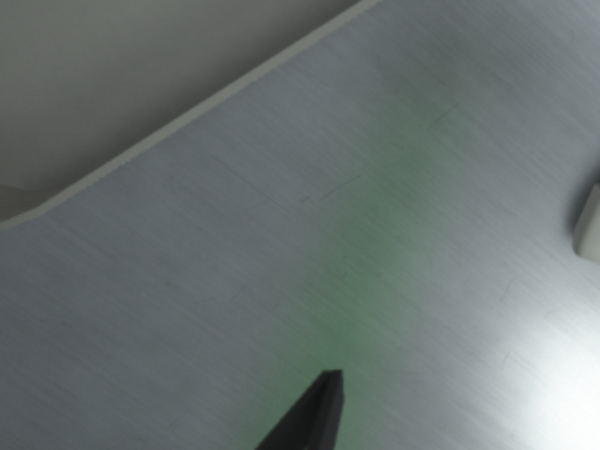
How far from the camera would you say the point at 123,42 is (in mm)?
227

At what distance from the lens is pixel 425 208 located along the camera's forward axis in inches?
9.02

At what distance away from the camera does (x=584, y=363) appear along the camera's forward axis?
0.239m

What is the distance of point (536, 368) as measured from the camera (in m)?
0.244

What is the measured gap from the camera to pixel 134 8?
8.72 inches
